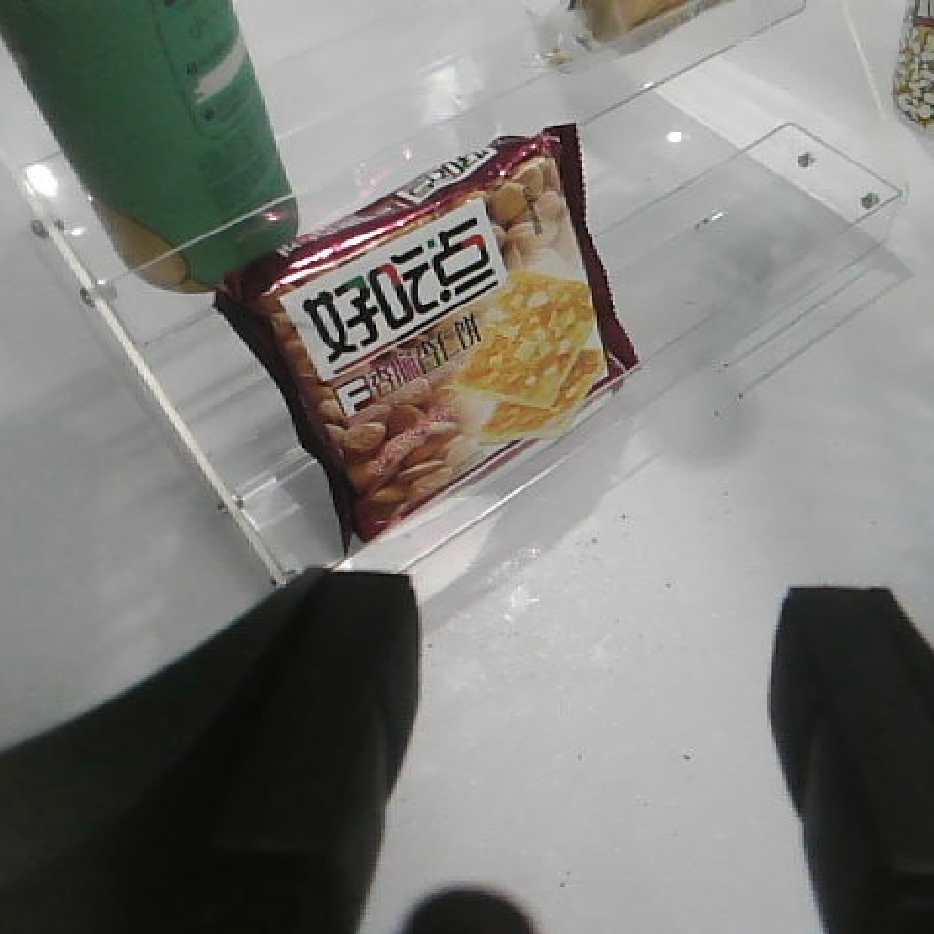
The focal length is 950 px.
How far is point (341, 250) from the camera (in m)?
0.318
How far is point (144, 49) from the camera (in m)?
0.271
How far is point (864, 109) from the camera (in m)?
0.571
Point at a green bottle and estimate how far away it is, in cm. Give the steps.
Location: (143, 86)
Edge pixels: (68, 160), (251, 66)
Span in pixels = sqrt((251 - 68)^2 + (160 - 66)^2) = 206 px
Physical span ≈ 6.4 cm
Depth = focal length * physical span / span in pixels = 950 * 6.4 / 206 = 29.5 cm
